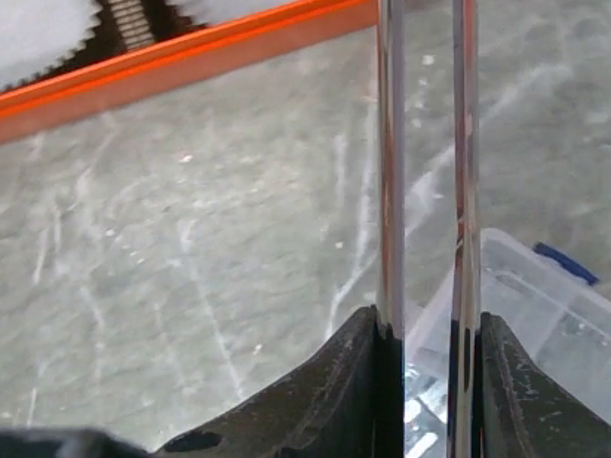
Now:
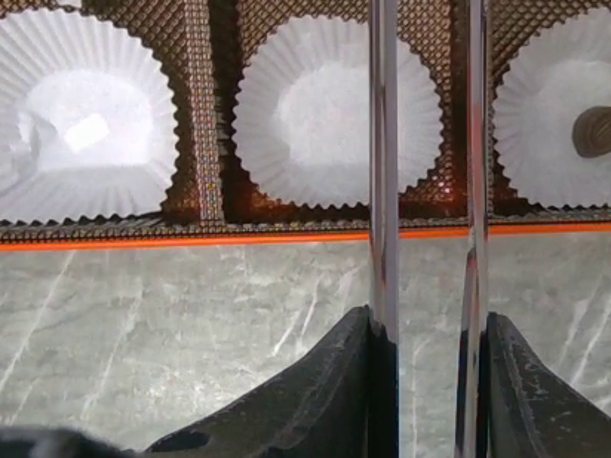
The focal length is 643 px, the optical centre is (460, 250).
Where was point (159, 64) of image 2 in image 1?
out of view
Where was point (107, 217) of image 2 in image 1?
out of view
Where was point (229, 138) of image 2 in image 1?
out of view
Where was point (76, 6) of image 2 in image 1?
out of view
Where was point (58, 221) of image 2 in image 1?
out of view
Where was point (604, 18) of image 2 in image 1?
out of view
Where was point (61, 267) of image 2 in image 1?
out of view
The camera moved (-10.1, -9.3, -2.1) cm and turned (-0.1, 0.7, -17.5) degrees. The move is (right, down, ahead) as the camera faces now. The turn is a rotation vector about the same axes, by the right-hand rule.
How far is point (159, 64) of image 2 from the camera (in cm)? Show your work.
Same point in image 1: out of view, so can't triangulate
Depth by eye: about 25.3 cm
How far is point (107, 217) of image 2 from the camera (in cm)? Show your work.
Same point in image 1: out of view, so can't triangulate
Depth by eye: about 25.3 cm
